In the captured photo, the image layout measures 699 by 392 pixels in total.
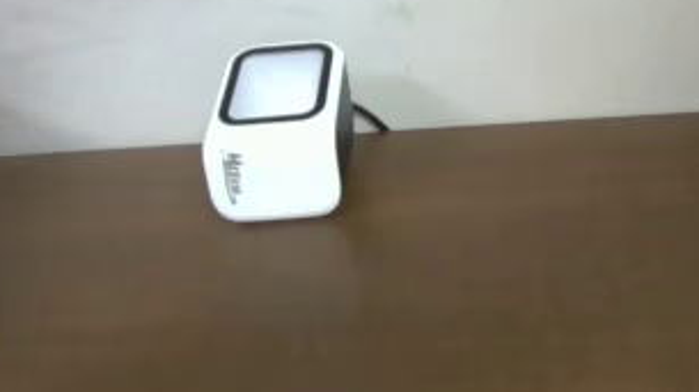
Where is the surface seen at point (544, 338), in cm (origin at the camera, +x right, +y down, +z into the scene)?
(10.0, 7.3, 37.0)

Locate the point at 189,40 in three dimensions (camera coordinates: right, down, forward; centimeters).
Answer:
(-12.6, -12.7, 64.4)

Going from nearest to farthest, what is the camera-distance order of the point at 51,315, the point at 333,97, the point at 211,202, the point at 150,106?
the point at 51,315 < the point at 333,97 < the point at 211,202 < the point at 150,106

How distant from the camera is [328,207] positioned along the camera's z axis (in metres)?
0.518

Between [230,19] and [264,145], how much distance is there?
0.169 metres

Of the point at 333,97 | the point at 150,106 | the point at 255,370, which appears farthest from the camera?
the point at 150,106

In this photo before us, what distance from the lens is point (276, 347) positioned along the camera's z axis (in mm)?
406

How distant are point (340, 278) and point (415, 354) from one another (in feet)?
0.293

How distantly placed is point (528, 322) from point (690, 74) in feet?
1.020

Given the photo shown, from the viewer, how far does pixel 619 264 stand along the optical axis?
413 mm

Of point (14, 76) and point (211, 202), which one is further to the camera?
point (14, 76)

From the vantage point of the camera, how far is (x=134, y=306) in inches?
18.33

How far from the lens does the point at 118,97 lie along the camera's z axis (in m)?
0.682

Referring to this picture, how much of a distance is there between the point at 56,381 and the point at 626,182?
0.368 meters

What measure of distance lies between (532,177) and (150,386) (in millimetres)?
288

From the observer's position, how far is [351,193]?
0.551 meters

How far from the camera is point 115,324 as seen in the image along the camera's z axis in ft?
1.482

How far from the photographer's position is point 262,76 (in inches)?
21.95

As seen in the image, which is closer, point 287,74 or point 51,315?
point 51,315

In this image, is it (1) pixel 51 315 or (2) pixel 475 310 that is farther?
(1) pixel 51 315

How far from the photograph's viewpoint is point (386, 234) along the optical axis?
489 millimetres

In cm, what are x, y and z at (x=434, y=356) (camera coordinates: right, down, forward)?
(4.4, 8.1, 37.5)

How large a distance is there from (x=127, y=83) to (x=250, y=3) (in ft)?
0.443
